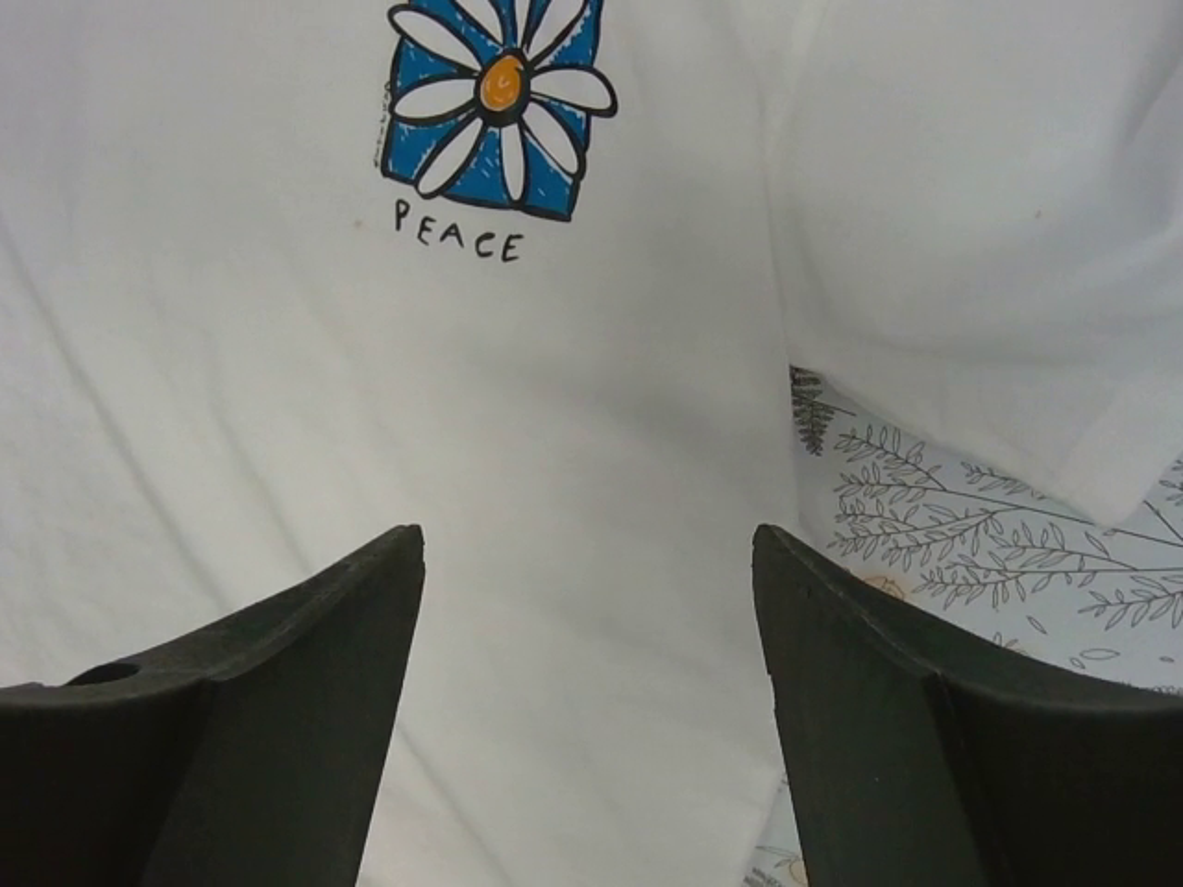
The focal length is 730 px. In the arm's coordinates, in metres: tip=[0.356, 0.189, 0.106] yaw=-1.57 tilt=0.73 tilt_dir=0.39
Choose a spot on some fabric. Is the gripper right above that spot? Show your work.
Fabric: pixel (975, 167)
Going straight down, the gripper lands at: (680, 456)
Gap right in the image ≈ 0.077 m
Gap up in the image ≈ 0.083 m
Image right, in the arm's axes = (cos(yaw), sin(yaw)) = (cos(-1.57), sin(-1.57)) = (0.001, -1.000)
Image up, in the arm's axes = (-sin(yaw), cos(yaw)) = (1.000, 0.001)
Move = gap right * image right + gap up * image up = 0.077 * (0.001, -1.000) + 0.083 * (1.000, 0.001) = (0.083, -0.077) m
Target = tip + move = (0.356, 0.189) + (0.083, -0.077) = (0.439, 0.112) m
Length of the move = sqrt(0.083^2 + (-0.077)^2) = 0.113 m
Lined up (within 0.02 m)? 0.113 >= 0.02, so no
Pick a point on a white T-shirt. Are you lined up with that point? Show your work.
White T-shirt: pixel (309, 322)
Going straight down, the gripper lands at: (680, 456)
Gap right in the image ≈ -0.139 m
Gap up in the image ≈ 0.040 m
Image right, in the arm's axes = (cos(yaw), sin(yaw)) = (cos(-1.57), sin(-1.57)) = (0.001, -1.000)
Image up, in the arm's axes = (-sin(yaw), cos(yaw)) = (1.000, 0.001)
Move = gap right * image right + gap up * image up = -0.139 * (0.001, -1.000) + 0.040 * (1.000, 0.001) = (0.040, 0.139) m
Target = tip + move = (0.356, 0.189) + (0.040, 0.139) = (0.396, 0.328) m
Length of the move = sqrt(0.040^2 + 0.139^2) = 0.145 m
Lined up (within 0.02 m)? 0.145 >= 0.02, so no
